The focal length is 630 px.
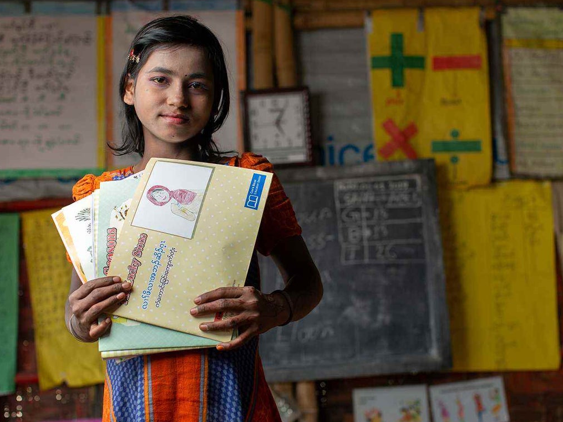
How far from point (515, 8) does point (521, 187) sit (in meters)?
0.72

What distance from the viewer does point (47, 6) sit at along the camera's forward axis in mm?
2473

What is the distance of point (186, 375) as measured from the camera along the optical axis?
790mm

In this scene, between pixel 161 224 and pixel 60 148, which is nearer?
pixel 161 224

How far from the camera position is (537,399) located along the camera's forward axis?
8.32 ft

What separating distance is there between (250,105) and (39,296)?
1.12 m

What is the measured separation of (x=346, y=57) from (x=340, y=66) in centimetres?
4

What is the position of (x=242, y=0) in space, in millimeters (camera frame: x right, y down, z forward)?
(-154, -834, 2484)

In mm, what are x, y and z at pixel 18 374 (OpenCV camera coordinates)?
(-1041, 645, 2465)

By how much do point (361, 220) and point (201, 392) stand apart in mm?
1681

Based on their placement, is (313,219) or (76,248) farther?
(313,219)

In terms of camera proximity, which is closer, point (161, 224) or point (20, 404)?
point (161, 224)

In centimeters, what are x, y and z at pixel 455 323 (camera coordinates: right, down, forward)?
(69, 44, 248)

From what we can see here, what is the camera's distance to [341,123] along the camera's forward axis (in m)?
2.51

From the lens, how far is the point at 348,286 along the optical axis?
2391mm

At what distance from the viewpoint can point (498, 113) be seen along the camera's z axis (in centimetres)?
253

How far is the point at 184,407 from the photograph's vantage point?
0.79m

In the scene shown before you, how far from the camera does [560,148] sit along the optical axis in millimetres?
2511

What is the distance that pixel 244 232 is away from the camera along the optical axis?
790mm

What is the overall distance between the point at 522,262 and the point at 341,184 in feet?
2.62

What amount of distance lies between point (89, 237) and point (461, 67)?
205 cm
